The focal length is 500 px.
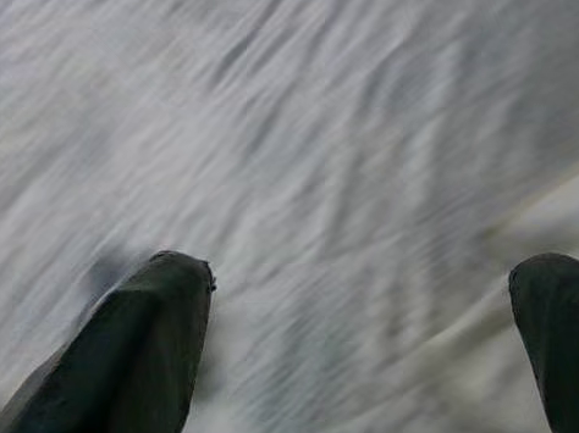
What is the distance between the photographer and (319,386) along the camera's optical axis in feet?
0.983

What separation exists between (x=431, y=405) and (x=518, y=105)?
363 mm

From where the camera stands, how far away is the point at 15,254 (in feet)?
1.208

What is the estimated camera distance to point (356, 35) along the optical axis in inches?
23.29

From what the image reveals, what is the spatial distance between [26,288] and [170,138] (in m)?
0.176

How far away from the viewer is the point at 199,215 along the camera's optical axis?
1.293 feet

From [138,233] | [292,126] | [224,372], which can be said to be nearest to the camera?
[224,372]

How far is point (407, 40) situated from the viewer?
58.5 centimetres

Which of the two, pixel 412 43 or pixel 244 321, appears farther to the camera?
pixel 412 43

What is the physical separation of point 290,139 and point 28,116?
9.47 inches

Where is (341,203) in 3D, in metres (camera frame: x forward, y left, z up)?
(0.405, -0.043, 0.010)

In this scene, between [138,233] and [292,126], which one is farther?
[292,126]

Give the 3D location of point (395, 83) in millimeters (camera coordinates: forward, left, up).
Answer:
(527, -113, 141)

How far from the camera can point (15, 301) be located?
1.119ft

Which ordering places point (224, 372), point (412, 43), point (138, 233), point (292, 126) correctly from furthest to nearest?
point (412, 43) > point (292, 126) > point (138, 233) > point (224, 372)

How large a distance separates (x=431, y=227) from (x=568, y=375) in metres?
0.320

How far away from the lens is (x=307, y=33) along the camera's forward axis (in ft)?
1.943

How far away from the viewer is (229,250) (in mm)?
371

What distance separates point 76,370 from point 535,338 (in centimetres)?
7.8

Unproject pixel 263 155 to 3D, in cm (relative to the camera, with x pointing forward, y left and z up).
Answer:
(44.3, 2.3, 5.3)

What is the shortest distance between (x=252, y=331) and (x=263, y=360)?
2.2 cm

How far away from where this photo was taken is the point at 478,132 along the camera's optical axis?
474 millimetres
